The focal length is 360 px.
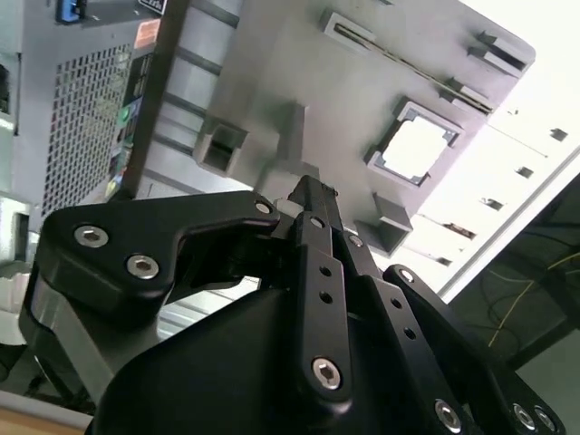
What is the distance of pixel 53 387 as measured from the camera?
185.7 centimetres

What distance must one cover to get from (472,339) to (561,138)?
0.305m

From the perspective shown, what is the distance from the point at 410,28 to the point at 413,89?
4.5 centimetres

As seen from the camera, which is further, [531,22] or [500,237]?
[500,237]

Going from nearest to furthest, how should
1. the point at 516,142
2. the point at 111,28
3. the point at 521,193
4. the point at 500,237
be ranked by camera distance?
1. the point at 111,28
2. the point at 516,142
3. the point at 521,193
4. the point at 500,237

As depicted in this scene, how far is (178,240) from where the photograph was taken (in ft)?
0.269

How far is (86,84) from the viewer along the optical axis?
0.626 ft

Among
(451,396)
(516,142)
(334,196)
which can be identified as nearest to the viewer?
(451,396)

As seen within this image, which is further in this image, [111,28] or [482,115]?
[482,115]

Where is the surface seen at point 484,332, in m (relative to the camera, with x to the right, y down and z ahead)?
(0.897, 0.534, 1.628)

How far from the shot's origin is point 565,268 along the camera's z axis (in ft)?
4.536

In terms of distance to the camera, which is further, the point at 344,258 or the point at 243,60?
the point at 243,60

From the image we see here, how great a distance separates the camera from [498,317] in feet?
5.181

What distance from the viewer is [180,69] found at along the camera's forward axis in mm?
293

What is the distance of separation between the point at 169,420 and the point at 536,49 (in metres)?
0.347

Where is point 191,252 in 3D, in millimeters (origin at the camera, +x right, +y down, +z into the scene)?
(-25, 10, 94)

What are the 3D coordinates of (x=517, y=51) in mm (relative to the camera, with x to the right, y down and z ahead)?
(161, -116, 249)

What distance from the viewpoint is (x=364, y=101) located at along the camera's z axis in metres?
0.297

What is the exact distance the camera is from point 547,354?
1652mm

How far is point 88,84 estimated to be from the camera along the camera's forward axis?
7.61 inches

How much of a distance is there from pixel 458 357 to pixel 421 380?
0.103 feet

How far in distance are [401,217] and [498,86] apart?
0.130 meters

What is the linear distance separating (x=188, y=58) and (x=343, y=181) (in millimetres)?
170
